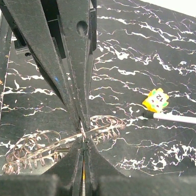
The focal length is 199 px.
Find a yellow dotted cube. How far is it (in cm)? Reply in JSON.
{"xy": [156, 98], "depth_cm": 52.1}
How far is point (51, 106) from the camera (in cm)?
44.4
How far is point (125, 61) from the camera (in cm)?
55.2
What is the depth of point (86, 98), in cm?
15.4
